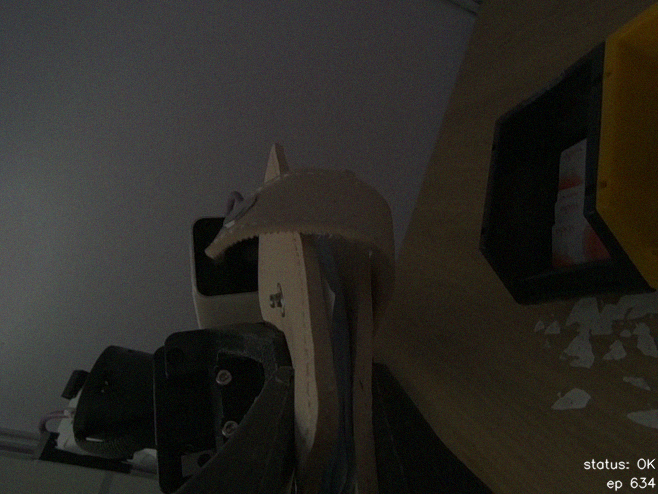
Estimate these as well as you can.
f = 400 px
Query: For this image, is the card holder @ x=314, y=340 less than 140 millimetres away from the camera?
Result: yes
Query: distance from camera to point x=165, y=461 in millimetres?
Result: 172 millimetres
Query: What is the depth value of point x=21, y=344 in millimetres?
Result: 674 millimetres
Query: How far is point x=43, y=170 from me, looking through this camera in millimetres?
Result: 646 millimetres
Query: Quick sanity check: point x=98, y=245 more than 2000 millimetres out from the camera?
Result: no
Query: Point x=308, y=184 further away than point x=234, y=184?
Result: no
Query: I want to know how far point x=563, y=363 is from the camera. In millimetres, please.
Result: 338 millimetres
